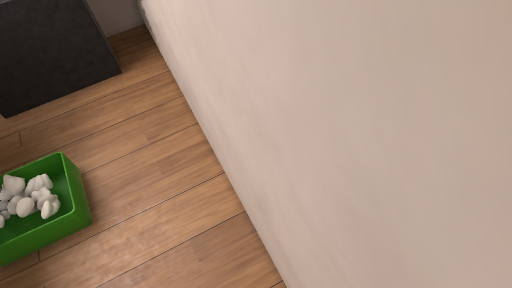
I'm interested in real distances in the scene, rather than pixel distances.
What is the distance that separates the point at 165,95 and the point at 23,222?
1.15 metres

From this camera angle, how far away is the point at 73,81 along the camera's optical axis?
2.42m

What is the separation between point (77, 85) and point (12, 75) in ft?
1.27

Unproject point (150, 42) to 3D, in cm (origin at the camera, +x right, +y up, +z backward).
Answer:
(-84.3, 81.1, -273.3)

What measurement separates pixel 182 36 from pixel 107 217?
4.008 ft

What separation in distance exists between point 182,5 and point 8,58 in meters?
1.72

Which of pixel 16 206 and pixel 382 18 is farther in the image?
pixel 16 206

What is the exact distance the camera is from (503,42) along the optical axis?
184mm

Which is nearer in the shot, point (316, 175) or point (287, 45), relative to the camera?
point (287, 45)

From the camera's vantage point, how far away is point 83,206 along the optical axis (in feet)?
6.23

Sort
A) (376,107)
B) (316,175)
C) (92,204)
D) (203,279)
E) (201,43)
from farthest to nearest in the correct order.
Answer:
(92,204) → (203,279) → (201,43) → (316,175) → (376,107)

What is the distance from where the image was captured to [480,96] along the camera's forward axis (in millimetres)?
212

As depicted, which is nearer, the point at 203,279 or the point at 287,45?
the point at 287,45

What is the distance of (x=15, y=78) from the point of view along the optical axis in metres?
2.21

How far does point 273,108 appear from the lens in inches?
24.17

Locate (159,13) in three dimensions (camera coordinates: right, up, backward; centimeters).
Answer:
(-45.0, 60.8, -159.4)

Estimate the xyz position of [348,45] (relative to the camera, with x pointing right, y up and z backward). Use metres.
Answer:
(0.086, 0.091, -0.317)

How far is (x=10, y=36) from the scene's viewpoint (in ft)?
6.58

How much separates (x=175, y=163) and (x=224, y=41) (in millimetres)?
1494

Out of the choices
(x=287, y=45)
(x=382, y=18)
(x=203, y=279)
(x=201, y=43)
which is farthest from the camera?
(x=203, y=279)

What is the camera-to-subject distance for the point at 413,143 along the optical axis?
29.2 cm

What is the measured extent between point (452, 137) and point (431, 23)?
0.273 ft

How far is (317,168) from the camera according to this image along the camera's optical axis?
539 millimetres
